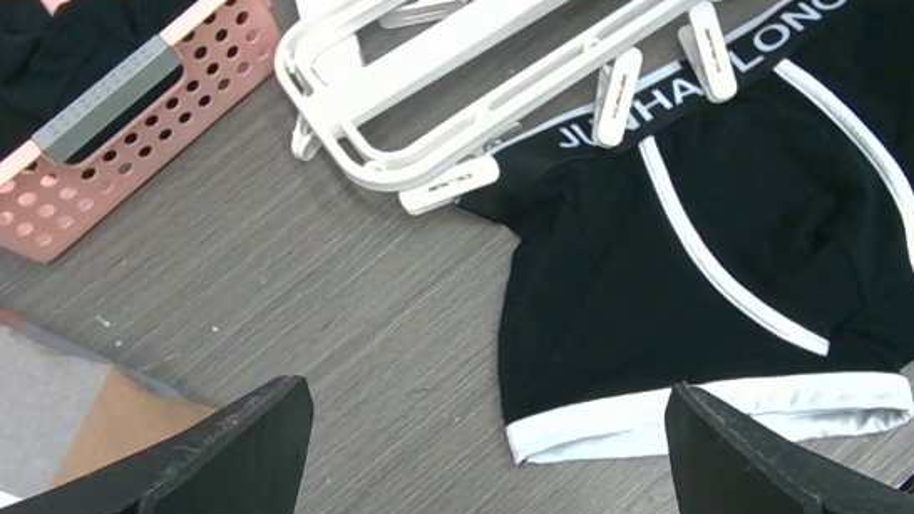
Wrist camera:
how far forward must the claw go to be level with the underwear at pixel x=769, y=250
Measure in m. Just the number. 0.181
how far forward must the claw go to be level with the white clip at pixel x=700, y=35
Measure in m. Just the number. 0.285
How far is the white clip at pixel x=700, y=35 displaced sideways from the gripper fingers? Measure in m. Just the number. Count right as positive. 0.115
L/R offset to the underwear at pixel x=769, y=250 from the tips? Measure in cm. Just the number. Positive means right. 14.4
